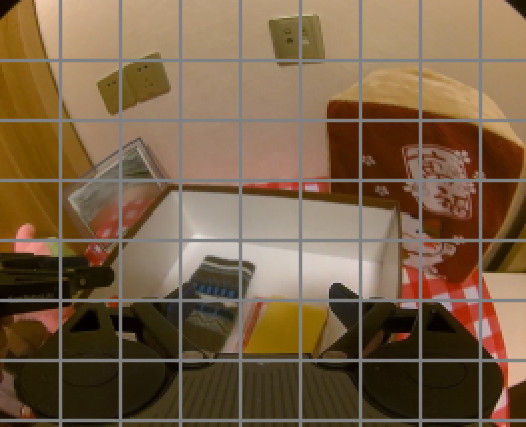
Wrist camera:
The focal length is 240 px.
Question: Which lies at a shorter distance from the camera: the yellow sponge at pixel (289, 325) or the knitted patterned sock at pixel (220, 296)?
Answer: yellow sponge

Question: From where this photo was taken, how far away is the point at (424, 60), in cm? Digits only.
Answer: 29.5

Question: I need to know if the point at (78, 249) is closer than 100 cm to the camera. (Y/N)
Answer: Y.

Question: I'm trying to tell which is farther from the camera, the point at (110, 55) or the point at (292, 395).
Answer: point at (110, 55)

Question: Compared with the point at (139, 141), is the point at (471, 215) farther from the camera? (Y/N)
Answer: N.

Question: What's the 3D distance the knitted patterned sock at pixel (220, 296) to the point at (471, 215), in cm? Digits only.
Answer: 32.9

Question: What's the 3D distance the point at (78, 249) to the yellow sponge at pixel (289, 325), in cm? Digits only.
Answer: 53.1

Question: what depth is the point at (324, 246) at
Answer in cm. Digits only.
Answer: 34.4

